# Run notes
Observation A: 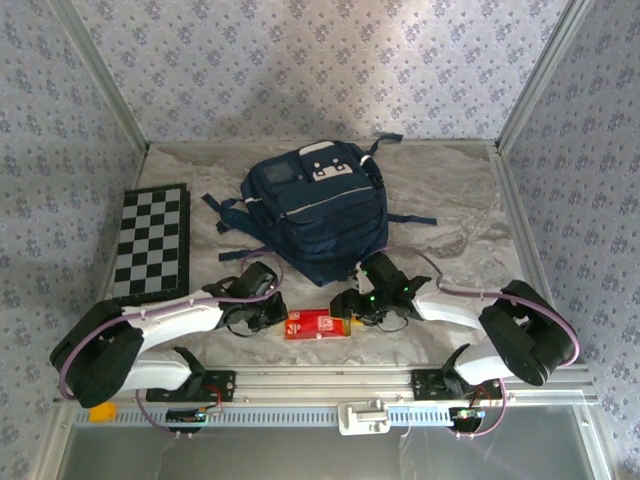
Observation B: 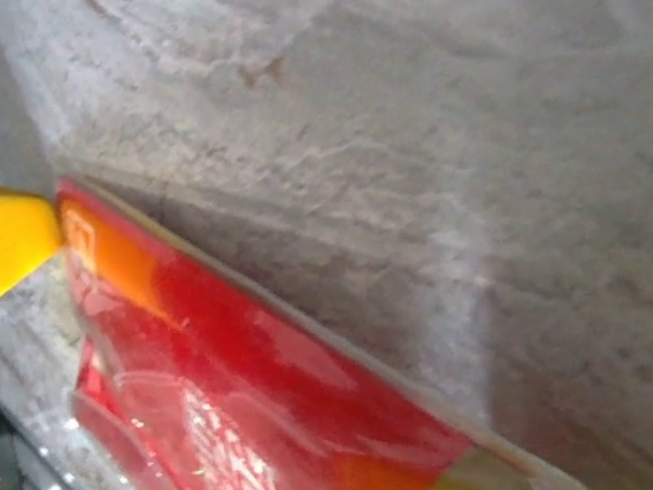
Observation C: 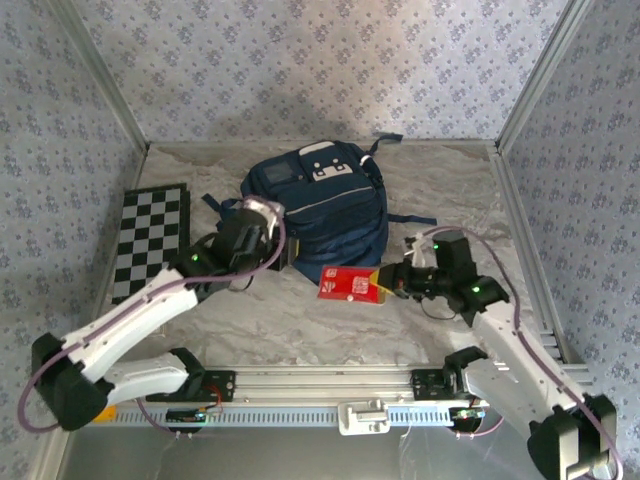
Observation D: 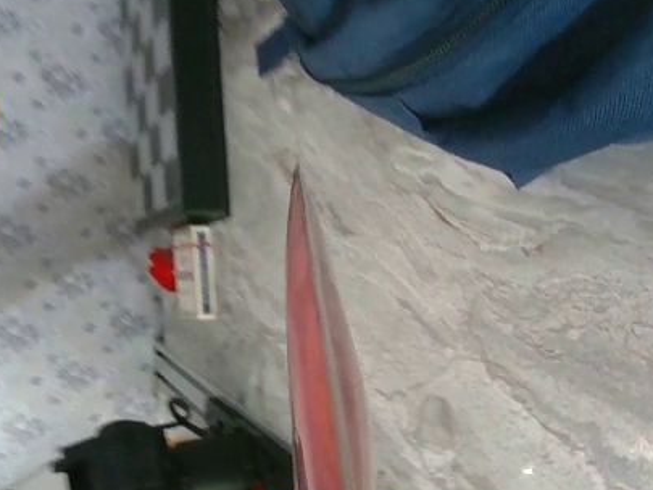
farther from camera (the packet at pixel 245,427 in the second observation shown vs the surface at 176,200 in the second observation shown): the surface at 176,200 in the second observation shown
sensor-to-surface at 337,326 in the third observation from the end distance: 0.113 metres
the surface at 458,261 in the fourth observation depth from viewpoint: 0.310 metres
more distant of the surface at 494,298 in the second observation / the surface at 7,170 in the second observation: the surface at 7,170 in the second observation
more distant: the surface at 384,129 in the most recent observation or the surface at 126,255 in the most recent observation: the surface at 126,255 in the most recent observation
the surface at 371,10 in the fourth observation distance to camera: 0.190 metres
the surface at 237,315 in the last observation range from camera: 0.561 metres
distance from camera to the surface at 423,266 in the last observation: 0.334 metres
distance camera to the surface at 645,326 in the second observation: 0.074 metres
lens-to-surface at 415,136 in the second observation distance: 0.092 metres
